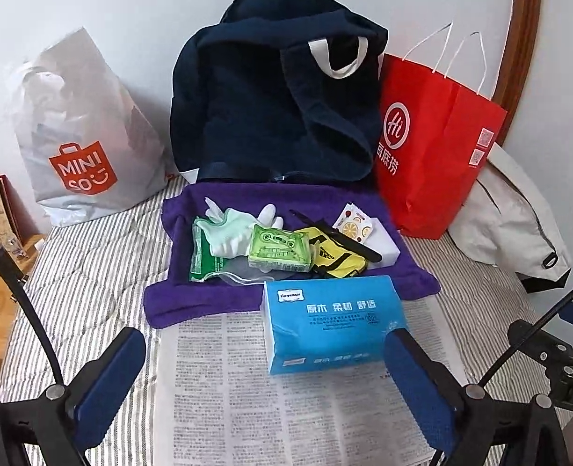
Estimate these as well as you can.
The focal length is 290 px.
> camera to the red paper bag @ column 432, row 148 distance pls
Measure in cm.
about 37.4 cm
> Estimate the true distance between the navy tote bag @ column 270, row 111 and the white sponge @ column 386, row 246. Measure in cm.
about 29.8 cm
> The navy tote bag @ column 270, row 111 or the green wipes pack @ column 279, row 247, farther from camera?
the navy tote bag
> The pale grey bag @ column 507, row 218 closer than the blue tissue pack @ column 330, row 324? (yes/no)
no
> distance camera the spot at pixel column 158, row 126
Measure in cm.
about 50.3 cm
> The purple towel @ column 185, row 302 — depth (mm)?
about 305 mm
